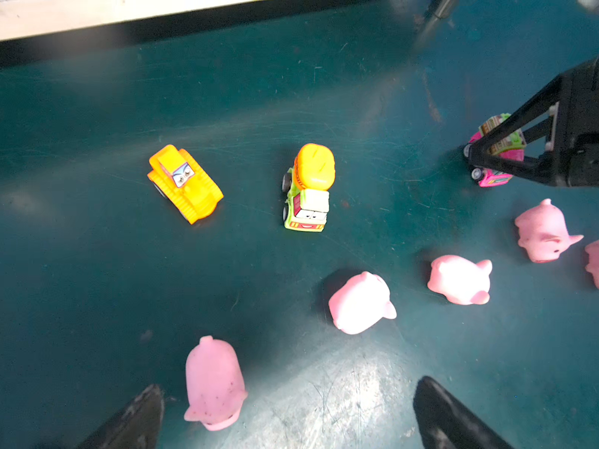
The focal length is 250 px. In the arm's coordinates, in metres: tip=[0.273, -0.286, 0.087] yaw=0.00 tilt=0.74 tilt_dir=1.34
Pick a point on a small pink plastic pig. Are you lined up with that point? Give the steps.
Small pink plastic pig: pixel (215, 382)
Spot straight below the gripper: (260, 359)
Gap right in the image: about -0.027 m
Gap up in the image: about -0.007 m
Image right, in the arm's axes = (cos(yaw), sin(yaw)) = (cos(0.00), sin(0.00)) = (1.000, 0.000)
Image up, in the arm's axes = (-sin(yaw), cos(yaw)) = (0.000, 1.000)
Move = gap right * image right + gap up * image up = -0.027 * (1.000, 0.000) + (-0.007) * (0.000, 1.000) = (-0.027, -0.007) m
New position = tip + move = (0.273, -0.286) + (-0.027, -0.007) = (0.246, -0.293) m
Length of the move = sqrt((-0.027)^2 + (-0.007)^2) = 0.028 m
Lined up (within 0.02 m)? 0.028 >= 0.02, so no
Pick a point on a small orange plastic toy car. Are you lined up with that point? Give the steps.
Small orange plastic toy car: pixel (180, 180)
Spot straight below the gripper: (260, 359)
Gap right in the image: about -0.054 m
Gap up in the image: about 0.100 m
Image right, in the arm's axes = (cos(yaw), sin(yaw)) = (cos(0.00), sin(0.00)) = (1.000, 0.000)
Image up, in the arm's axes = (-sin(yaw), cos(yaw)) = (0.000, 1.000)
Move = gap right * image right + gap up * image up = -0.054 * (1.000, 0.000) + 0.100 * (0.000, 1.000) = (-0.054, 0.100) m
New position = tip + move = (0.273, -0.286) + (-0.054, 0.100) = (0.219, -0.186) m
Length of the move = sqrt((-0.054)^2 + 0.100^2) = 0.114 m
Lined up (within 0.02 m)? 0.114 >= 0.02, so no
